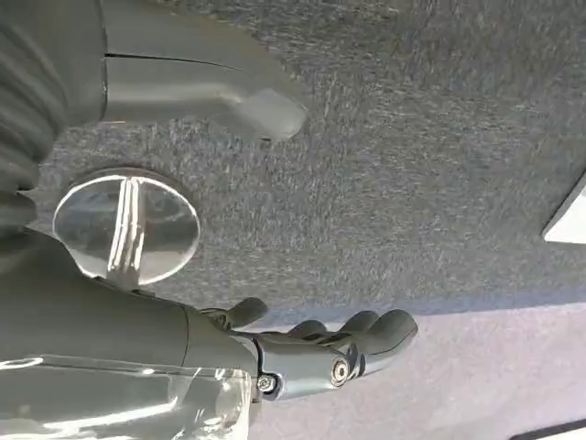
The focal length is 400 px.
**Question:** Estimate the distance from the camera to the point at column 231, row 156. (Unit: feet) Round it.
**Answer:** approximately 3 feet

**Question:** Give the depth of the point at column 572, row 363 relative to the camera. (Unit: feet) Round it.
**Answer:** approximately 7 feet

**Question:** Report the depth value at the point at column 489, row 270. (Unit: feet) Round it.
**Answer:** approximately 5 feet

**Question:** what is distance of the point at column 538, row 358 to the camera
(Unit: feet) Round it.
**Answer:** approximately 7 feet

**Question:** Measure how far the point at column 489, row 270 and the point at column 449, row 372 are from each other. (Unit: feet) Round it.
**Answer:** approximately 2 feet

**Question:** Not the pixel distance, the real one: how far is the point at column 538, row 358 from the point at column 572, row 363? (Unit: feet) Round it.
**Answer:** approximately 1 foot

**Question:** Compared with the point at column 262, row 235, is the point at column 458, row 61 farther from the camera?
**Answer:** no

